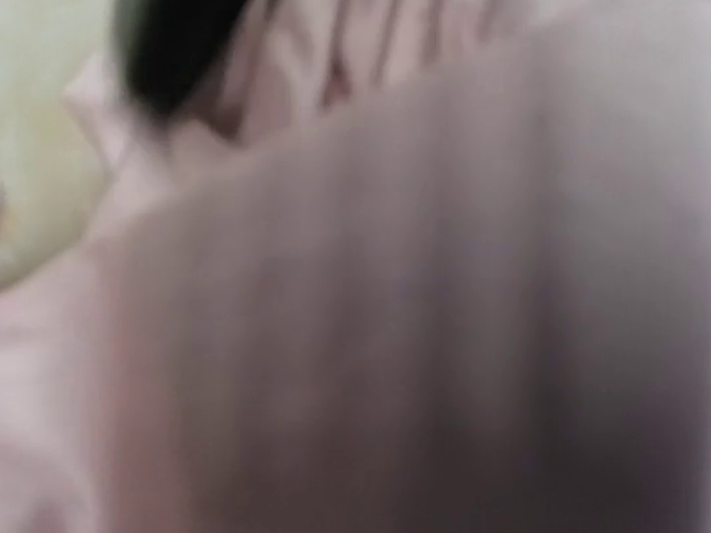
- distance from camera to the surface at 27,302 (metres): 0.091
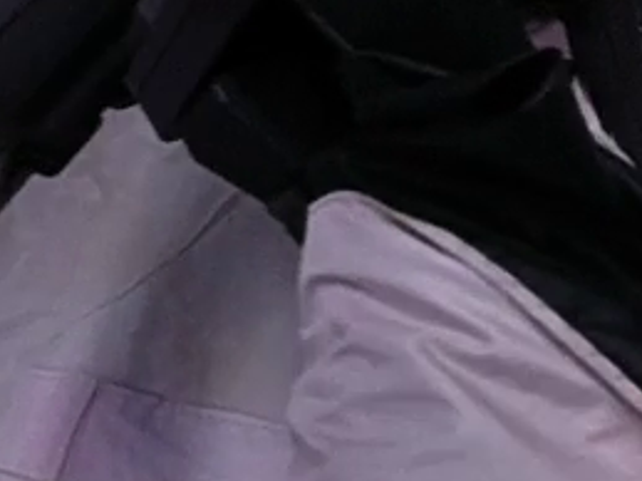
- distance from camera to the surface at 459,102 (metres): 0.098
